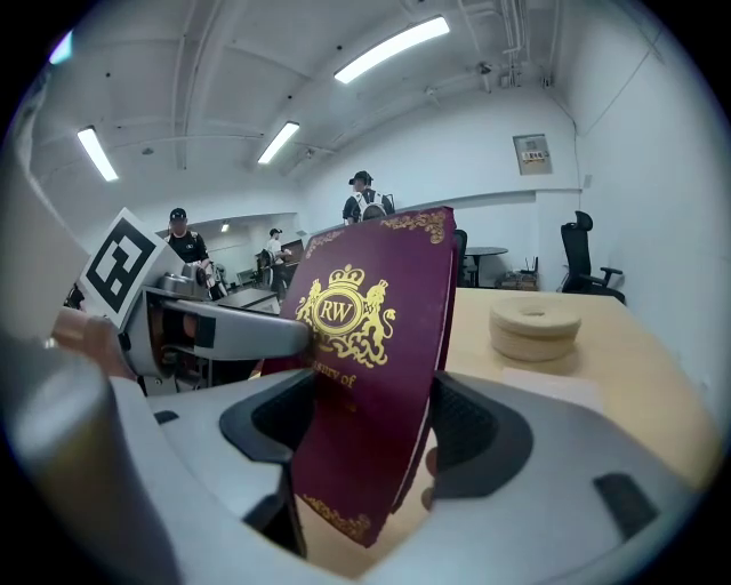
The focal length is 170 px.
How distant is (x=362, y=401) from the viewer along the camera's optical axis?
8.3 cm

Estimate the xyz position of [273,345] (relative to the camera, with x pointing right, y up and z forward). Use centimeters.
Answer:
(-6.2, -3.6, 9.5)

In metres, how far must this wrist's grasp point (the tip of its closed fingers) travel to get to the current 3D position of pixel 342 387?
0.020

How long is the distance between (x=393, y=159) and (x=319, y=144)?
1677 millimetres

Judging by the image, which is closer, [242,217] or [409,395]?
[409,395]

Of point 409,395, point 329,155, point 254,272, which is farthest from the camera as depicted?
point 254,272

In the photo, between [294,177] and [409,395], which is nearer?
[409,395]

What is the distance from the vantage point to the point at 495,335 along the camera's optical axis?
1.068ft

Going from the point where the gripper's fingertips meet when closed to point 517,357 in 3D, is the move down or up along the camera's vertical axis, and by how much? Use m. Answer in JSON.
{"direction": "down", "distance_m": 0.092}

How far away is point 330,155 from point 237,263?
4.718 metres

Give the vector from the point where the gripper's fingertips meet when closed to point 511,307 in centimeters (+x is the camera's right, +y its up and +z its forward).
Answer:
(31.5, 0.8, 21.5)

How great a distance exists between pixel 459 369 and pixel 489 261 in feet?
8.297

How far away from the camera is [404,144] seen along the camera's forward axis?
2293mm

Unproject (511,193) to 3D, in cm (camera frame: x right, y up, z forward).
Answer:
(185.6, 126.4, 176.5)

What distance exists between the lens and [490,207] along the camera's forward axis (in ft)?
6.570

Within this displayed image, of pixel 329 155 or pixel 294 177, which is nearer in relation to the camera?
pixel 329 155

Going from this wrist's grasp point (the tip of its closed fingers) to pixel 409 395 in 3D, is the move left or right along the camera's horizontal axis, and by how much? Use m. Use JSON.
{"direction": "right", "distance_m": 0.024}

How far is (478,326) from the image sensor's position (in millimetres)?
437

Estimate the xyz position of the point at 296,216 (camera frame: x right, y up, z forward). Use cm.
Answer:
(-214.8, 200.2, 439.6)

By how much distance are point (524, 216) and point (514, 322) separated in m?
2.515

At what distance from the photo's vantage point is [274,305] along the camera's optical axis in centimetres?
124.1

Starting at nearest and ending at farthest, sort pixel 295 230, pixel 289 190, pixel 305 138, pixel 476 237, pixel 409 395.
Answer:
pixel 409 395 → pixel 476 237 → pixel 305 138 → pixel 289 190 → pixel 295 230

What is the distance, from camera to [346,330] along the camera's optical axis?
103mm

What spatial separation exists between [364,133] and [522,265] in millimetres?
3490

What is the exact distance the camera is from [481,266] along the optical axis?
7.658 feet

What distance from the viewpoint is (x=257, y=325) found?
0.301ft

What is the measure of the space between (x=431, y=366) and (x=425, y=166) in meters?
3.011
